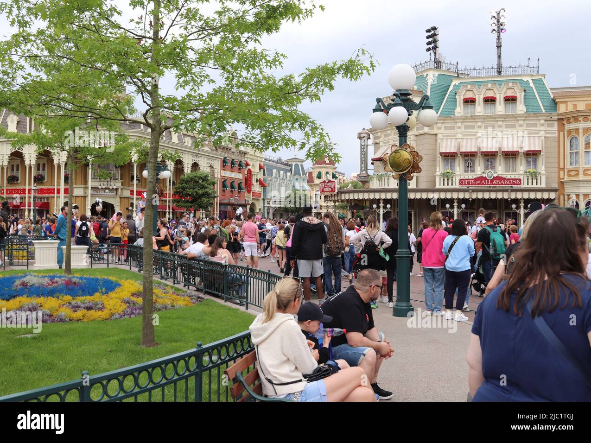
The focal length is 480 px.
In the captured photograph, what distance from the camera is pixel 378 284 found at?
15.9 ft

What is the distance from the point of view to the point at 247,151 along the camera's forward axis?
6700cm

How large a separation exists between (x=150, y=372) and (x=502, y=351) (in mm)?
2338

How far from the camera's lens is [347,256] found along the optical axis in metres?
14.6

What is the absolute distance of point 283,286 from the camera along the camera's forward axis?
3.97 metres

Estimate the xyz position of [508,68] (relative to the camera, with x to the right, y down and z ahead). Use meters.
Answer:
(16.89, -12.13, 37.85)

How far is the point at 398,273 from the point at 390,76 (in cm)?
380

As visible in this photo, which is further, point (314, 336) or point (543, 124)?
point (543, 124)

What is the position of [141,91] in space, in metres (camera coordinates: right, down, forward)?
(-2.16, -1.83, 6.69)

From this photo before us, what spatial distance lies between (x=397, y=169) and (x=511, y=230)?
635 cm

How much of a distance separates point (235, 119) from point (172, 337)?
11.3 ft

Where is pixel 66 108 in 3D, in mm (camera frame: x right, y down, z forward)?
(-3406, -1679, 7104)

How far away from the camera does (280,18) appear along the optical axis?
295 inches

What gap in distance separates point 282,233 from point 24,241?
9.97 metres

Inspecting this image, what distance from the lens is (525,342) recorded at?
2.15 m

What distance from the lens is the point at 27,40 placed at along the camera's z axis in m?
7.96

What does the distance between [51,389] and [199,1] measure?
20.8 feet

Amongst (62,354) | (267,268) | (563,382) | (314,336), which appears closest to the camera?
(563,382)

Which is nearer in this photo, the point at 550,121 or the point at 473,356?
the point at 473,356

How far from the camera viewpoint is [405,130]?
9.57 meters

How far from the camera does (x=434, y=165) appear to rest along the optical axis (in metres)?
35.8

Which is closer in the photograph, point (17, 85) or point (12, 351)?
point (12, 351)
